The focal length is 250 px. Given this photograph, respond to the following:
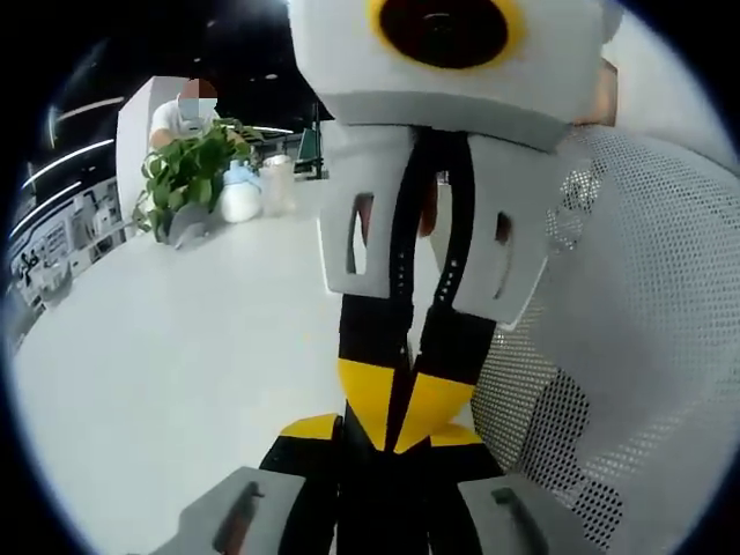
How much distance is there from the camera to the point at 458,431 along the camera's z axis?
3.42 inches

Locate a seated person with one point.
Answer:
(185,109)

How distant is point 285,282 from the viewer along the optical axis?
256 millimetres

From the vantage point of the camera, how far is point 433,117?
5.5 cm

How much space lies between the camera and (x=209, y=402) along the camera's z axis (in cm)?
12.1

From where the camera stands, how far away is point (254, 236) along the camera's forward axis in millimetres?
399

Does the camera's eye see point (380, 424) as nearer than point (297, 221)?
Yes

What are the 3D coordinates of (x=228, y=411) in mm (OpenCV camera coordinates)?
(-97, 72, 119)

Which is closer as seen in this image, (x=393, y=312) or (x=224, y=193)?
(x=393, y=312)

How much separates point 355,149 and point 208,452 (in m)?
0.166

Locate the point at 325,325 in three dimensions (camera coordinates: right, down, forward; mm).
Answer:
(-47, 24, 197)

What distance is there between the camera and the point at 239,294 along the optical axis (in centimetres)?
23.3

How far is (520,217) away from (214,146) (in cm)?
63.2

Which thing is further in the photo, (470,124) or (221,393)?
(221,393)

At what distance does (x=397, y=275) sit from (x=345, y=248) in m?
0.019

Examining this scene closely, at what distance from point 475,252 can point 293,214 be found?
55.3 cm

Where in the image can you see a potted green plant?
(185, 175)

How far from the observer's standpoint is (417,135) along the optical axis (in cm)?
6.5

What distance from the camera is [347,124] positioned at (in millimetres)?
64

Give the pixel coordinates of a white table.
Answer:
(174, 370)
